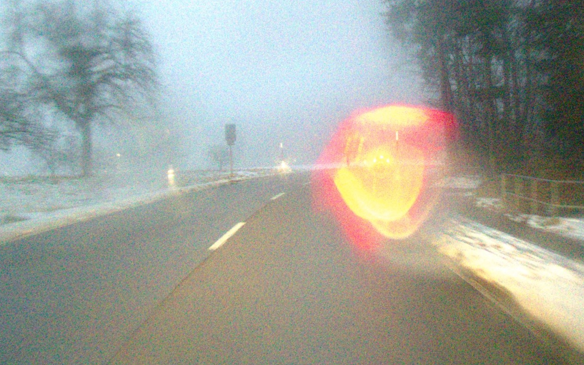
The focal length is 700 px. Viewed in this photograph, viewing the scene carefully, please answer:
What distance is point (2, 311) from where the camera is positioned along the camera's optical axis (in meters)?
7.17

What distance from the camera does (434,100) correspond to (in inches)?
1627

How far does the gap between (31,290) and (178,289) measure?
1640mm

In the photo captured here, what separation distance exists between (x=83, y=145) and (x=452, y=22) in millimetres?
22808

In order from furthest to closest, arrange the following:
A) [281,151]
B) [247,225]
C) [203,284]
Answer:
[281,151]
[247,225]
[203,284]

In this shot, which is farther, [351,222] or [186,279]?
[351,222]

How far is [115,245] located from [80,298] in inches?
179

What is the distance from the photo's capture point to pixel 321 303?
7.47m

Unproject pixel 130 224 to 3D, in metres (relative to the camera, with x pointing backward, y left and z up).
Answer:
(-15.34, 3.48, -0.87)

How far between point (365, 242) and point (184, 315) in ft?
20.0

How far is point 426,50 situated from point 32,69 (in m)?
22.1

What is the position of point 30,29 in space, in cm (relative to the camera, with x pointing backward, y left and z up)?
(-3767, 1390, 776)

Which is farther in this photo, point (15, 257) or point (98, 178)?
point (98, 178)

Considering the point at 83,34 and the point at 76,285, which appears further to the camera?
the point at 83,34

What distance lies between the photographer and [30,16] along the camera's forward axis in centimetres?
3927

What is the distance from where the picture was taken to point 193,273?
9.10 metres

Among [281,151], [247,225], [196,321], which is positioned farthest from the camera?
[281,151]

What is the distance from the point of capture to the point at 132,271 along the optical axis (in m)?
9.20

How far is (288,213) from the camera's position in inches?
728

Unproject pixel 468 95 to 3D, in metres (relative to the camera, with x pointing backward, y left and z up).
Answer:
(-37.42, -9.49, 4.46)

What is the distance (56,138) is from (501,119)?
23.3 m

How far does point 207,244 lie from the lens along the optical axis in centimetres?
1171

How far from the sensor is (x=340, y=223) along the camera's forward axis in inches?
618
